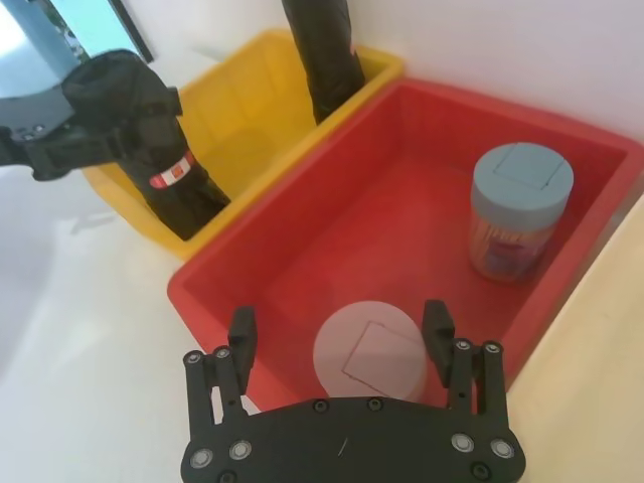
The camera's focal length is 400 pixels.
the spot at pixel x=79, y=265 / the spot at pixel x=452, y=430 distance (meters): 0.373
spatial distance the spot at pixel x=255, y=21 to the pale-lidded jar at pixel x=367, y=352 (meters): 0.419
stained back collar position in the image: Not in frame.
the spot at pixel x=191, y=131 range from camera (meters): 0.398
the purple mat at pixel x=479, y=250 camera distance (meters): No purple mat in this image.
